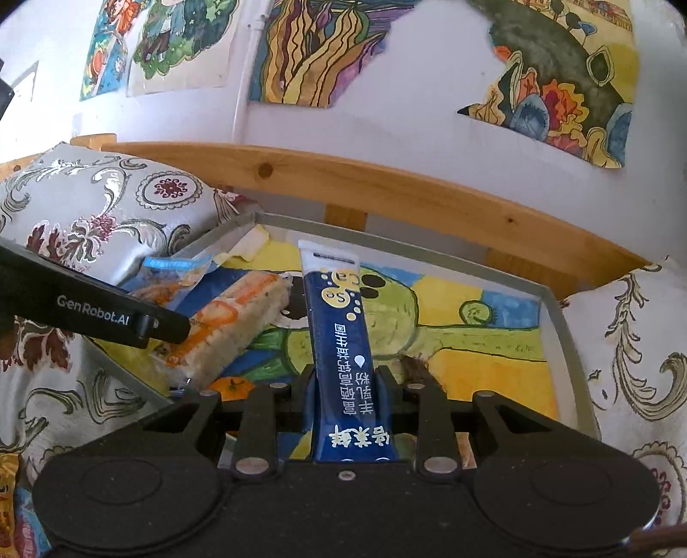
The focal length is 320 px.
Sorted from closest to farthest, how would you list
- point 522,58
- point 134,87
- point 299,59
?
1. point 522,58
2. point 299,59
3. point 134,87

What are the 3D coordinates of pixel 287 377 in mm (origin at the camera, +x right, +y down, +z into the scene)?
(-41, 56, 211)

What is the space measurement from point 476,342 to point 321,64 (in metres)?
0.39

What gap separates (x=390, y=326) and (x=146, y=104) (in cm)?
57.7

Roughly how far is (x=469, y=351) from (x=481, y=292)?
89 mm

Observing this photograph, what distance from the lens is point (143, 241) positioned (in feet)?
0.84

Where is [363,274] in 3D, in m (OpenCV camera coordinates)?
(0.015, -0.022, 0.333)

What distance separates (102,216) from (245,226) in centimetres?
16.9

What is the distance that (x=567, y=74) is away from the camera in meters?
0.26

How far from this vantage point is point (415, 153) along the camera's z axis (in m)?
0.37

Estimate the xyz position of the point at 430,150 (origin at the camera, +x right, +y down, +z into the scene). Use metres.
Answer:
(0.102, -0.181, 0.361)

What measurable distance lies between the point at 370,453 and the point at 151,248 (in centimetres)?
27.2

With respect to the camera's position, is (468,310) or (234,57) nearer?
(468,310)

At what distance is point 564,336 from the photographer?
23.2cm

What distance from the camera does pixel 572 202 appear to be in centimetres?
32.9

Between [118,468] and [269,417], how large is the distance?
4.0cm

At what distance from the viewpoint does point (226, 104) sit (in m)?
0.40

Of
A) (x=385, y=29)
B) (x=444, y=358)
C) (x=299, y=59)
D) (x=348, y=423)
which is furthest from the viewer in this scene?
(x=299, y=59)

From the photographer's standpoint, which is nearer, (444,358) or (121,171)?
(444,358)

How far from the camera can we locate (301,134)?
15.56 inches

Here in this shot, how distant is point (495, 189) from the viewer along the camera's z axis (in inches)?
14.03

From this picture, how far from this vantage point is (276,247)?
354 millimetres

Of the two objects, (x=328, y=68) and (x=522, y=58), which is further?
(x=328, y=68)
